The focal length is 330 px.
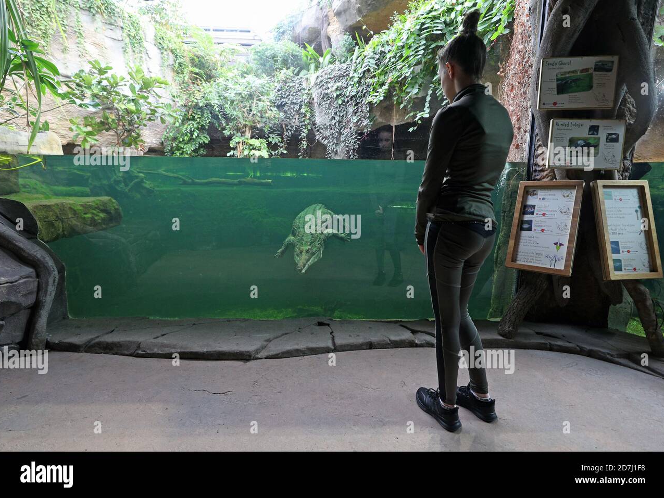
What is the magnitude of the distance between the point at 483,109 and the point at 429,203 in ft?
1.41

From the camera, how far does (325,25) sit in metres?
7.30

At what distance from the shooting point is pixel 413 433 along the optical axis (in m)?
1.60

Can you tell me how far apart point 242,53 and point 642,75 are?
5831mm

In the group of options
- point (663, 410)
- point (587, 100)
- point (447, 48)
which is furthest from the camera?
point (587, 100)

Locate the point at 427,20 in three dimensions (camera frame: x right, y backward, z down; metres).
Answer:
(1.26, -4.35, -3.02)

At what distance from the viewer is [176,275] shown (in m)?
3.81

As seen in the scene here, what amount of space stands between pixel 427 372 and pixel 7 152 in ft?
15.8

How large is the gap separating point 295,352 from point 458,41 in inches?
88.3

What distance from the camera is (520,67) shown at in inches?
136

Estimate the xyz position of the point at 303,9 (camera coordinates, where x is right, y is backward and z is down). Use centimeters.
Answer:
(-63, -727, -527)

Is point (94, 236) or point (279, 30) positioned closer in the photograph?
point (94, 236)

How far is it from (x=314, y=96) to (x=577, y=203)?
5329 mm

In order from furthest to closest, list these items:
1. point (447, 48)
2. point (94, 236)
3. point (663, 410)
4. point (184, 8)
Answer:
point (184, 8) > point (94, 236) > point (663, 410) > point (447, 48)

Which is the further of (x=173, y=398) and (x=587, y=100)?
(x=587, y=100)

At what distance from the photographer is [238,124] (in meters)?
6.14

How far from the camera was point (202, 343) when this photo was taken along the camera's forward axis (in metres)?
2.71

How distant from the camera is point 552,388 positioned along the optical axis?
82.4 inches

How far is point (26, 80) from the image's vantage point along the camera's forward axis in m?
2.46

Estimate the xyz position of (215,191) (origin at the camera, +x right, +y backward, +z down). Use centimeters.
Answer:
(-147, -418, -73)

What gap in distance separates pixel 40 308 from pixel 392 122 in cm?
528

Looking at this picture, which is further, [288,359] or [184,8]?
[184,8]

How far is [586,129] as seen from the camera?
8.44 ft
